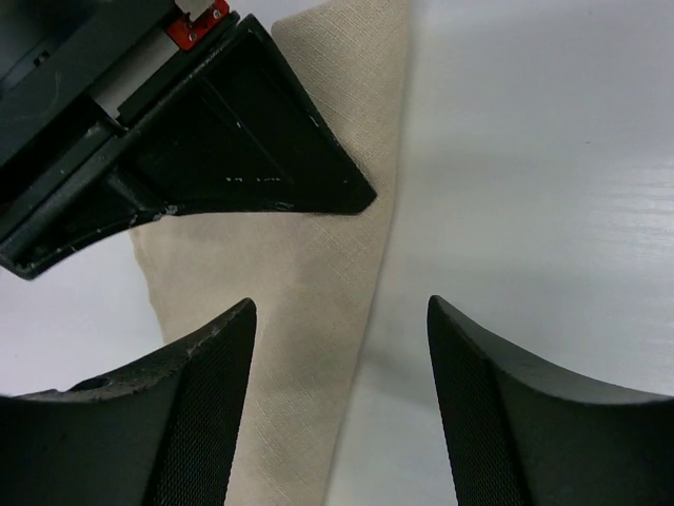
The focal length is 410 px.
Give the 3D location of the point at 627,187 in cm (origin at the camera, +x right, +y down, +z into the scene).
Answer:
(9.5, -2.3, 13.6)

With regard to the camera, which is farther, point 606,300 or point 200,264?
point 200,264

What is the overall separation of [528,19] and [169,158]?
0.462ft

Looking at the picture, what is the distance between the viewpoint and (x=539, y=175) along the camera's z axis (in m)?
0.152

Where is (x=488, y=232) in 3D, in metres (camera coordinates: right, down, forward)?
(0.057, -0.009, 0.162)

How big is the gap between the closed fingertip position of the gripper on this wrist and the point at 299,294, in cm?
6.1

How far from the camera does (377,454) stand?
186 mm

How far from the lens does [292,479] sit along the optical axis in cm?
20.7

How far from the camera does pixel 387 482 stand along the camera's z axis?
18.3 cm

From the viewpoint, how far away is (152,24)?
104 millimetres

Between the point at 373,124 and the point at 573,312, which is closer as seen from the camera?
the point at 573,312

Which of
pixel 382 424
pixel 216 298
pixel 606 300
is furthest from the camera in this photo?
pixel 216 298

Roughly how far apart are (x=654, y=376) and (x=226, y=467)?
13.5 cm

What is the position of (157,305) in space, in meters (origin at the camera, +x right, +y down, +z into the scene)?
(-0.129, 0.035, 0.286)

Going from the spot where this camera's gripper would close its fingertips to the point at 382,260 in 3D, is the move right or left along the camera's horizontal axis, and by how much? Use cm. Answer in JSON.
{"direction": "right", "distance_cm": 2.0}

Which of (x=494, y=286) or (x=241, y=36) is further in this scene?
(x=494, y=286)

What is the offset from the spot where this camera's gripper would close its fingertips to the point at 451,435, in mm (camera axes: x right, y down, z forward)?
(33, 34, -31)

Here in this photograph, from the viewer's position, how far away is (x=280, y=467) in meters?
0.210

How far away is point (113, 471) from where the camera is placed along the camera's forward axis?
61 millimetres

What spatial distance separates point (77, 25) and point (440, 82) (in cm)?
13.1

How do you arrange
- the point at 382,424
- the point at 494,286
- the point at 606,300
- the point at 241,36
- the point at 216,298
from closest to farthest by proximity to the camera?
the point at 241,36, the point at 606,300, the point at 494,286, the point at 382,424, the point at 216,298

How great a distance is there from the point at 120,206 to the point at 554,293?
0.147m

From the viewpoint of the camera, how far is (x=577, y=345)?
0.143m

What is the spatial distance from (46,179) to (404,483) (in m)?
0.174

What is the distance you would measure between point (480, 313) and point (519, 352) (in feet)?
0.222

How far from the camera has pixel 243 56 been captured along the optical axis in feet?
0.415

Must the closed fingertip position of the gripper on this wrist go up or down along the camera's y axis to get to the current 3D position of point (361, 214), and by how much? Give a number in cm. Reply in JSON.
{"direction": "up", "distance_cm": 3.6}
